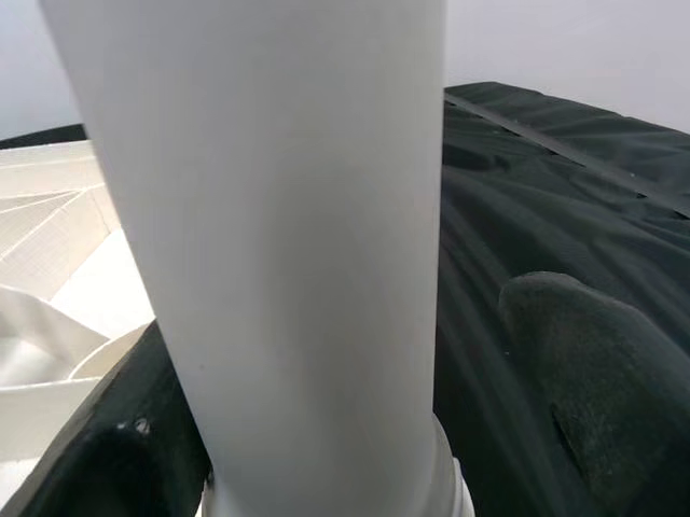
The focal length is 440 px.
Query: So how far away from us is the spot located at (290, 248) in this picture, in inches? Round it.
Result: It's 2 inches away.
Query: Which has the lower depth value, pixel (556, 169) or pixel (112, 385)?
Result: That would be pixel (112, 385).
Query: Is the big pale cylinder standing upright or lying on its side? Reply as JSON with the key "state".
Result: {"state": "upright"}
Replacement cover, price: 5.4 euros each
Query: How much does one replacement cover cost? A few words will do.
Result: 5.4 euros
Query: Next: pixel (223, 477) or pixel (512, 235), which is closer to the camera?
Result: Pixel (223, 477), it seems.
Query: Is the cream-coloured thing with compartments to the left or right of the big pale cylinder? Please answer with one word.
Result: Left
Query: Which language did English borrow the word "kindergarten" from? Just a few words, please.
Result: From German
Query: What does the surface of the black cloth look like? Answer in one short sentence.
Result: It is wrinkled, with soft folds running across it.
